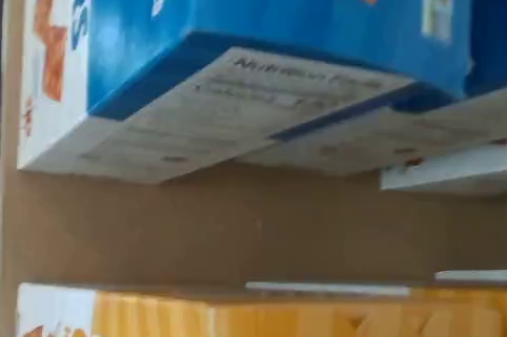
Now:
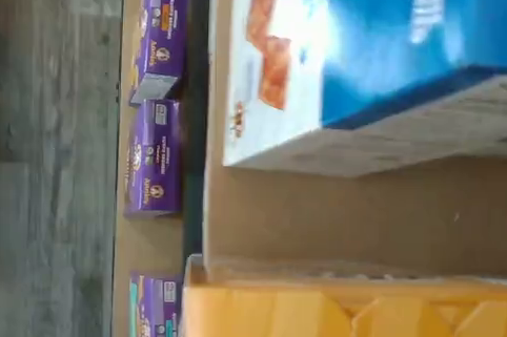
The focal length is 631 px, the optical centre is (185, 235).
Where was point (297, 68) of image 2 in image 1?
[69, 56]
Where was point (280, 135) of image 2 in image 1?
[59, 130]
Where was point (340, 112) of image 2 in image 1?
[101, 99]
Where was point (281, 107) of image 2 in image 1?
[59, 99]
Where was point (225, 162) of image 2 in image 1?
[19, 164]
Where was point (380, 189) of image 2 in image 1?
[185, 196]
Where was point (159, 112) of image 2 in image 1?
out of view
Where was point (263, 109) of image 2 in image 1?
[46, 103]
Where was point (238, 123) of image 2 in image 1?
[28, 121]
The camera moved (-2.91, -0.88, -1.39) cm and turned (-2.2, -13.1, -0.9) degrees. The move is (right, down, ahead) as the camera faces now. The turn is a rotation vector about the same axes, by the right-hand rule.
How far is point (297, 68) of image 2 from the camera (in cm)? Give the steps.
Same point in image 1: (69, 56)
Lens distortion: small
Without the rotation = (69, 56) rotated by (2.2, 13.1, 0.9) degrees = (217, 32)
Shift in x = 217 - 297 = -80 px
Pixels from centre = 217 - 185 = 32 px
Depth = (focal length × move right - pixels from centre × move ahead) / shift = (631 × (-2.91) - 32 × (-1.39)) / (-80) = (-1836.21 - (-44.48)) / (-80) = -1791.73 / (-80) = 22.4 cm
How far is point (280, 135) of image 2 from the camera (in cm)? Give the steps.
Same point in image 1: (59, 130)
Lens distortion: small
Without the rotation = (59, 130) rotated by (2.2, 13.1, 0.9) degrees = (206, 106)
Shift in x = 206 - 280 = -74 px
Pixels from centre = 206 - 185 = 21 px
Depth = (focal length × move right - pixels from centre × move ahead) / shift = (631 × (-2.91) - 21 × (-1.39)) / (-74) = (-1836.21 - (-29.19)) / (-74) = -1807.02 / (-74) = 24.4 cm
